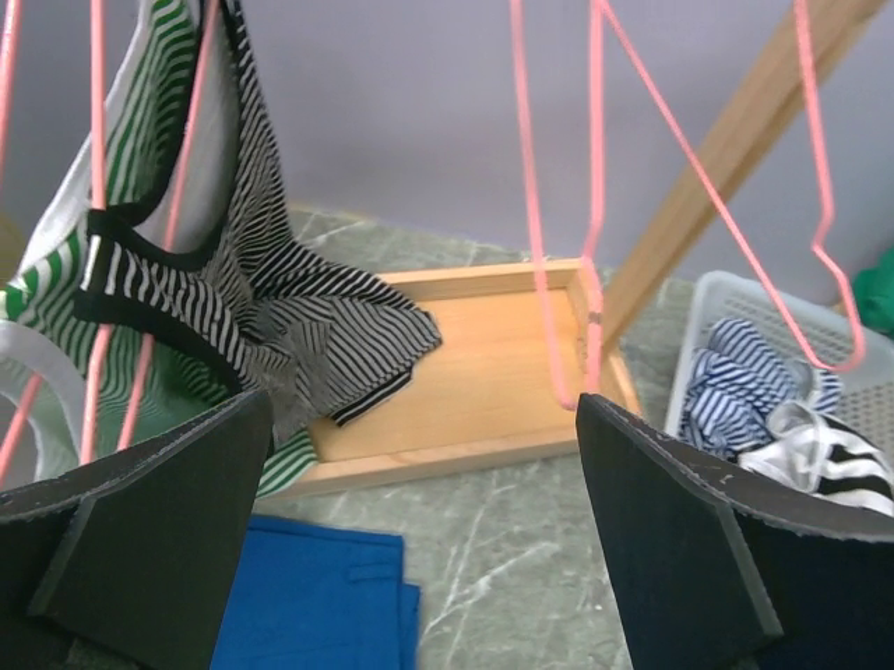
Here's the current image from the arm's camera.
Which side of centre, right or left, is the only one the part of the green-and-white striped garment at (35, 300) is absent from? right
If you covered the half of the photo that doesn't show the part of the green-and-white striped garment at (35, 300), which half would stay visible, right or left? left
